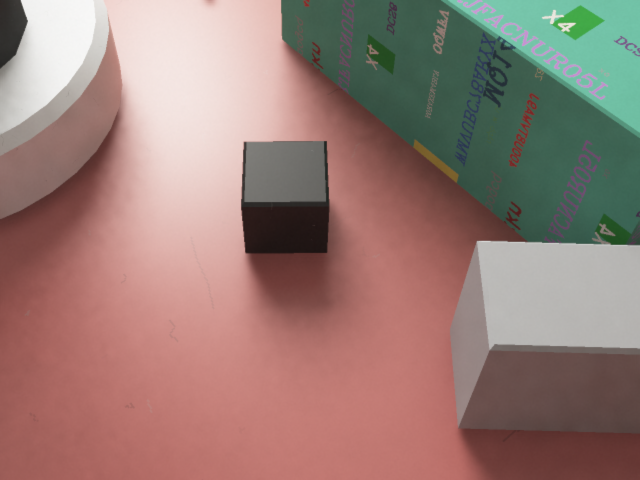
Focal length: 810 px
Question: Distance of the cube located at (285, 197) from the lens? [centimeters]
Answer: About 25.1 cm from the camera.

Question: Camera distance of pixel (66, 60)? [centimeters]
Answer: 27.5 cm.

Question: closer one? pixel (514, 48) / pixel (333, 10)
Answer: Pixel (514, 48), by the look of it.

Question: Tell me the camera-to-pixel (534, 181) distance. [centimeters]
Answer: It's roughly 25.7 cm from the lens.

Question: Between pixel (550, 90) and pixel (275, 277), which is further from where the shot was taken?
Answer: That's pixel (275, 277).

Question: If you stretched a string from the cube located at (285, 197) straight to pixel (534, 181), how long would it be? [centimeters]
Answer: Looks like 8.0 cm.

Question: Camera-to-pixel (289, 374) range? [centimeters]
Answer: It's 24.6 cm away.

